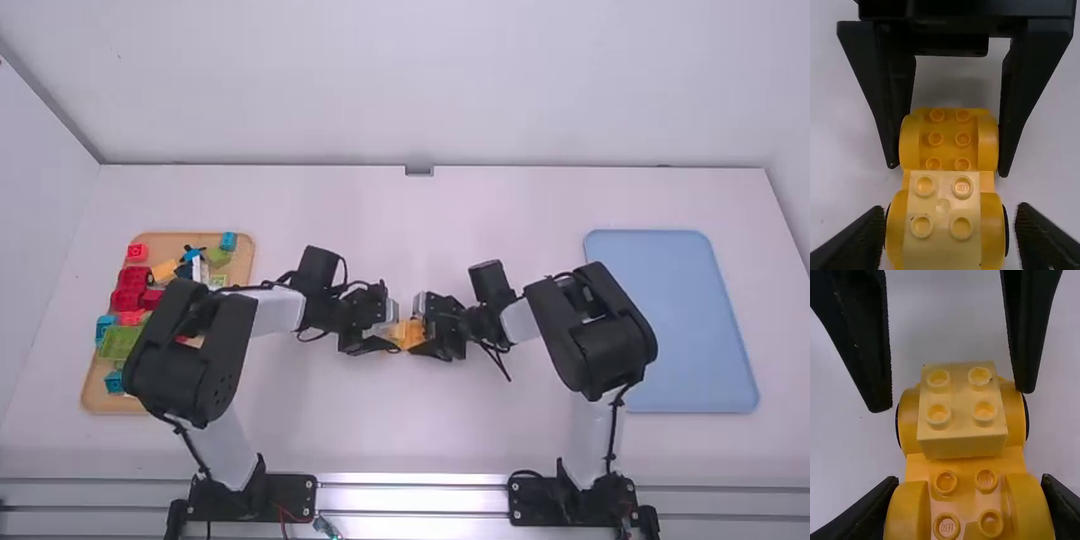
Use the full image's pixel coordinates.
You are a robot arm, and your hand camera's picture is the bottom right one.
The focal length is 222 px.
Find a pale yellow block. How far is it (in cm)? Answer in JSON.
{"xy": [962, 401], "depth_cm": 8.5}
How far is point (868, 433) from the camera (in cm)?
12.8
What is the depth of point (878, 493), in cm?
7.6
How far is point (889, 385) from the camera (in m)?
0.09
